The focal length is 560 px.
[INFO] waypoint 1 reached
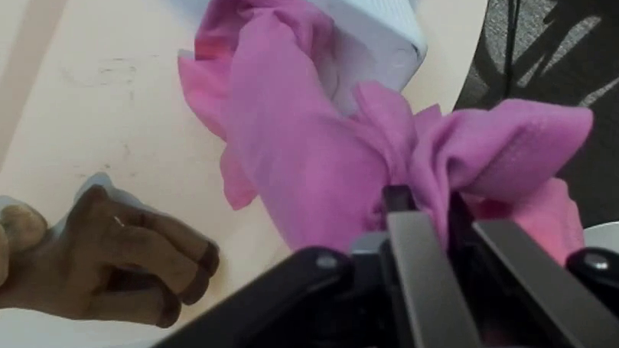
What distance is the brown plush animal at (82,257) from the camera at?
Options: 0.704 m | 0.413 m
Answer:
0.413 m
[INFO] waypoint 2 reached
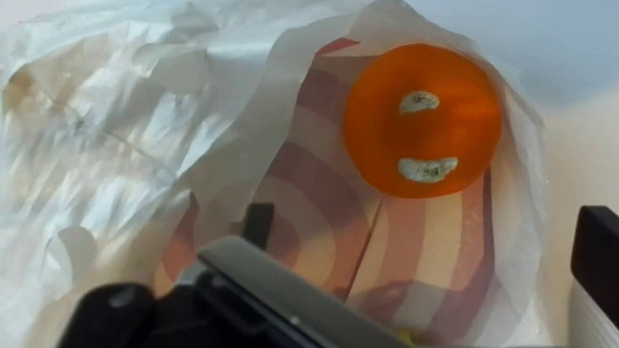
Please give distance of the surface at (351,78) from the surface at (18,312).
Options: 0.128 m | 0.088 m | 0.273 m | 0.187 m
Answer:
0.187 m
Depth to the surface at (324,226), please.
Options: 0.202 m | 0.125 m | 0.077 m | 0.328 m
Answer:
0.328 m
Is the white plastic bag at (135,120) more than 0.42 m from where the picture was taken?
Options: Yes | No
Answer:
No
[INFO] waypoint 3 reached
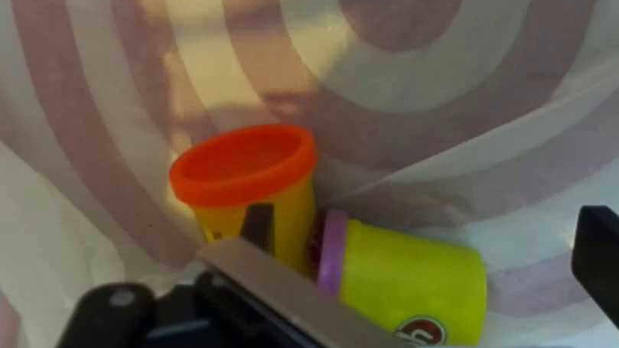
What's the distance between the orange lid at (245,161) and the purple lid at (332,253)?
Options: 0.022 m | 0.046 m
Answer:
0.046 m
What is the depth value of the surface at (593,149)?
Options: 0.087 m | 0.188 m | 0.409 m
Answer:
0.188 m
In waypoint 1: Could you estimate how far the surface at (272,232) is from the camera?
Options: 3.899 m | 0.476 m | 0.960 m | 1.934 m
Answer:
0.476 m
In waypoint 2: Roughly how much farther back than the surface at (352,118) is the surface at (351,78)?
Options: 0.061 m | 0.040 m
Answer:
0.040 m
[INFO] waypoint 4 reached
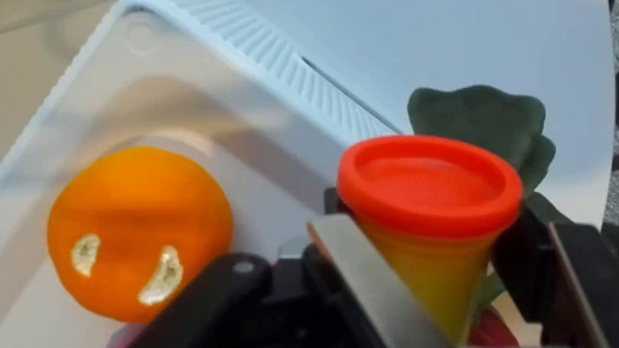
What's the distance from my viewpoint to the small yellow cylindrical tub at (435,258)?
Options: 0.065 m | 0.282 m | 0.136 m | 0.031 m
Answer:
0.136 m
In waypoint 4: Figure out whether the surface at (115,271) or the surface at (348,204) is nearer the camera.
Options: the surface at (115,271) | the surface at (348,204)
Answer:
the surface at (348,204)
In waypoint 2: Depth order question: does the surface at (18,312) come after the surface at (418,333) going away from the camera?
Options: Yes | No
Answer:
No
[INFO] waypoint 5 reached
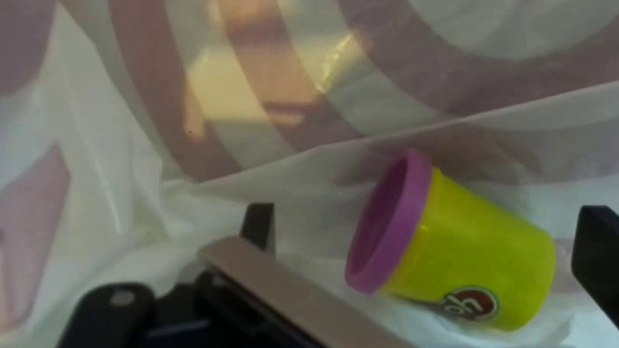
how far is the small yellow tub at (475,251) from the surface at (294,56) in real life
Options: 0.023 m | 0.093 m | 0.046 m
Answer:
0.093 m
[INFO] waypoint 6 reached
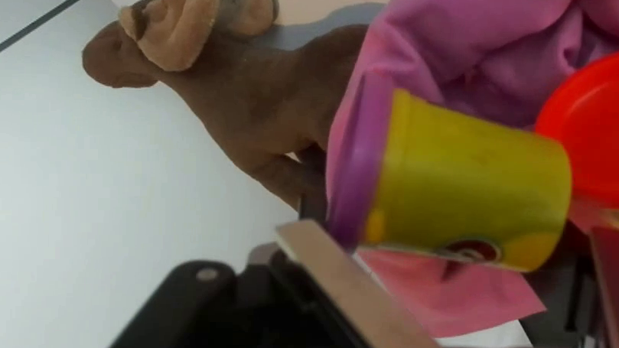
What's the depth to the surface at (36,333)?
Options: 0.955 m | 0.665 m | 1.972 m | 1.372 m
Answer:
0.955 m
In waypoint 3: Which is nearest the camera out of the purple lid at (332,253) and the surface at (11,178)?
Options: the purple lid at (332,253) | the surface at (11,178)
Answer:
the purple lid at (332,253)
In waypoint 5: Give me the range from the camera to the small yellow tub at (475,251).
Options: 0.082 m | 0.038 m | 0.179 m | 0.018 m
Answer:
0.179 m
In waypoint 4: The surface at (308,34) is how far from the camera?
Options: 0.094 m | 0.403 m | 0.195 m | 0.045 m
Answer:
0.403 m
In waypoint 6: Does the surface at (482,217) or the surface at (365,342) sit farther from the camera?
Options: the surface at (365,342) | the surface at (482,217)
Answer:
the surface at (482,217)
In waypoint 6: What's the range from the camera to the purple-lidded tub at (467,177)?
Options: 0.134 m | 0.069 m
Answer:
0.134 m
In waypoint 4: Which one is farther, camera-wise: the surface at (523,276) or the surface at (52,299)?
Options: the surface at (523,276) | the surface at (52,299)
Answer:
the surface at (52,299)
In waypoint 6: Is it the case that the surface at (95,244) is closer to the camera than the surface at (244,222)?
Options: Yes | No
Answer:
Yes
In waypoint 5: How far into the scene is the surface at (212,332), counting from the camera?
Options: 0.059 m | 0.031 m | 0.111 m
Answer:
0.111 m
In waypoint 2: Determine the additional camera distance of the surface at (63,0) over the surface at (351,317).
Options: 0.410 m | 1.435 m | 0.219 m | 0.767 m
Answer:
0.219 m
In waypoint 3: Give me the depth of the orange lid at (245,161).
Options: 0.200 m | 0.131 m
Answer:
0.200 m
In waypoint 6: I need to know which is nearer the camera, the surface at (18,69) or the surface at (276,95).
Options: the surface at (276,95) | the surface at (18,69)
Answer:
the surface at (276,95)
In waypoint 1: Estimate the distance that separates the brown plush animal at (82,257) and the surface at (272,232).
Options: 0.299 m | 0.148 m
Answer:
0.148 m
